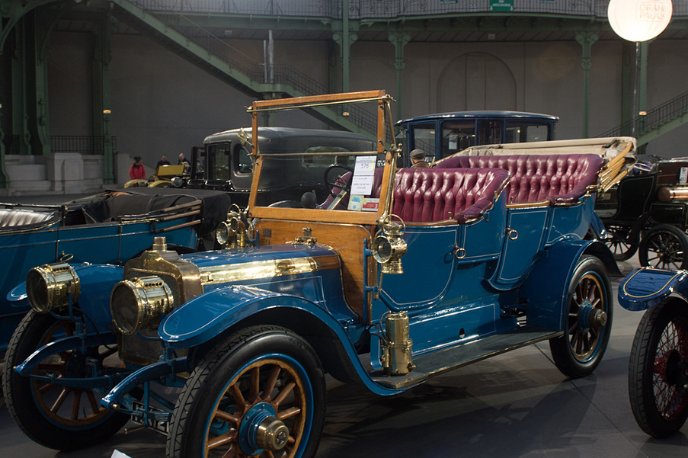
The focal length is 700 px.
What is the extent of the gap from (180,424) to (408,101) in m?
22.6

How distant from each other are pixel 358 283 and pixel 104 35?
1990 cm

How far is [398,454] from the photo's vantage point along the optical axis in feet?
10.8

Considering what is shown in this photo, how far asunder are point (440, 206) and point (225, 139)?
20.8ft

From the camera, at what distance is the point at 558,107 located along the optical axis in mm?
24116

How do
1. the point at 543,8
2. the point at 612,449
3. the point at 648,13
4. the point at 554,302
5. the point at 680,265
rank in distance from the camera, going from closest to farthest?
the point at 612,449 → the point at 554,302 → the point at 680,265 → the point at 648,13 → the point at 543,8

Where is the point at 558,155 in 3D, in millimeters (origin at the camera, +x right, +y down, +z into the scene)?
(1689, -580, 5504)

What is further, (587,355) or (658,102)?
(658,102)

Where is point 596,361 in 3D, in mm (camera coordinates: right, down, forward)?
(1656, 868, 4621)

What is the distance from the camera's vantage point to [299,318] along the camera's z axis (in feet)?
9.65

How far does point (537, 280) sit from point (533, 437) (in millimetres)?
1175

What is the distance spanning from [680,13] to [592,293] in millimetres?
21958

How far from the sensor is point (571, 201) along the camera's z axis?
4.64 meters

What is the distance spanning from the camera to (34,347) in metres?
3.20

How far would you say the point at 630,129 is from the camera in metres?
22.1

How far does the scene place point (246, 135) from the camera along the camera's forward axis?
4.14 m

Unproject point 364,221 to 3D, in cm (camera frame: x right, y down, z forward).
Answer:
(10, -4, 324)

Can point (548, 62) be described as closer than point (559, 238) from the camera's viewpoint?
No

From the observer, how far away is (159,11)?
792 inches

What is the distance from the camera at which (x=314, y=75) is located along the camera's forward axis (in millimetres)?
23574

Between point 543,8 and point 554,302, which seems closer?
point 554,302

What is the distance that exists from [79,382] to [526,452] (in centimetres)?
207

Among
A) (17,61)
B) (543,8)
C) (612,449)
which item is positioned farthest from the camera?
(543,8)
